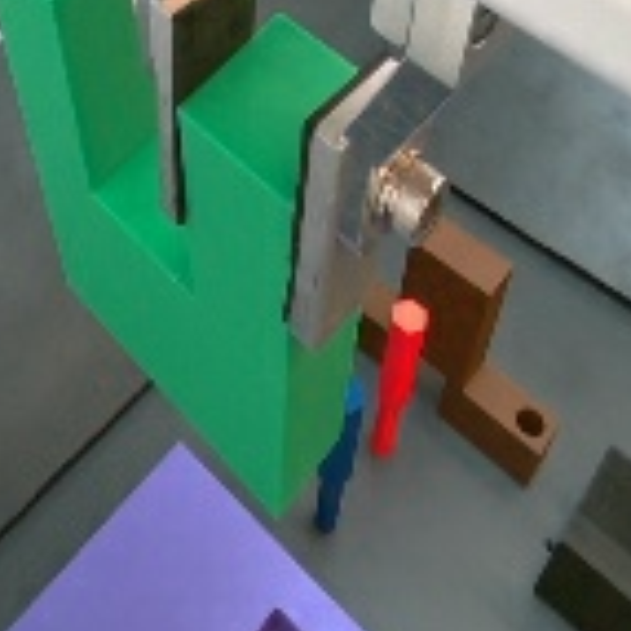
Could you tell me how far apart pixel [372, 341] and pixel [55, 306] really are? No need to be exact. Reply in plain English.
In the real scene, pixel [372, 341] and pixel [55, 306] are separated by 237 millimetres, point to point.
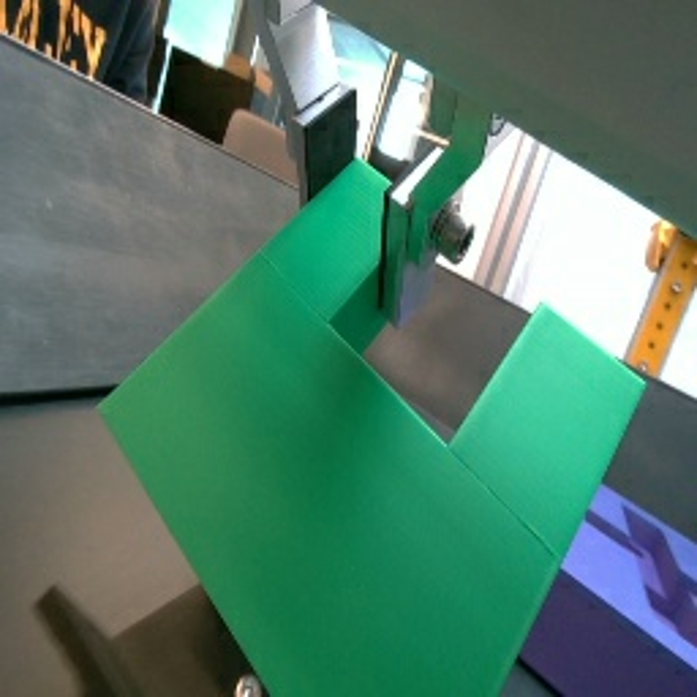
Could you tell me how far apart pixel [562, 379] and pixel [240, 499] really are? No need to be exact. Reply in plain English.
In the real scene, pixel [562, 379] and pixel [240, 499] are separated by 84 millimetres, point to point.
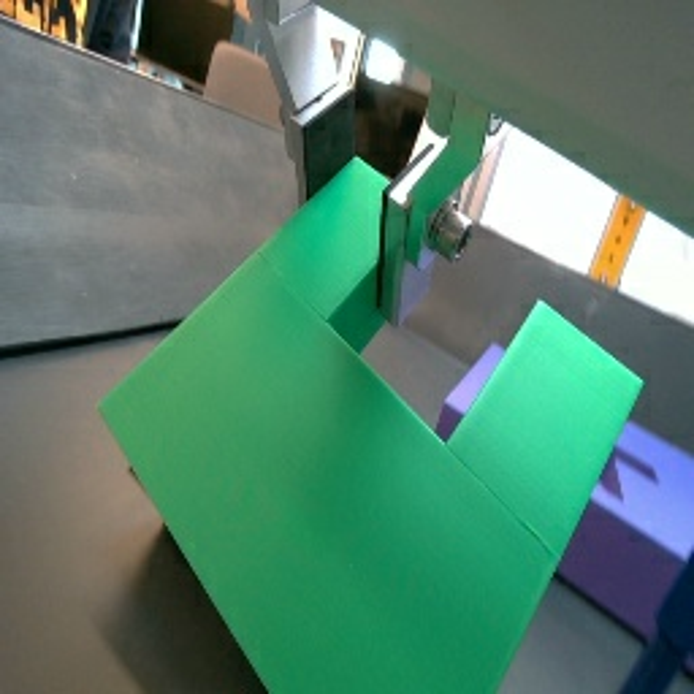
Could you tell me how far apart pixel [662, 646] and pixel [55, 63] really are? No need to be exact. Reply in plain English.
In the real scene, pixel [662, 646] and pixel [55, 63] are separated by 525 millimetres, point to point.
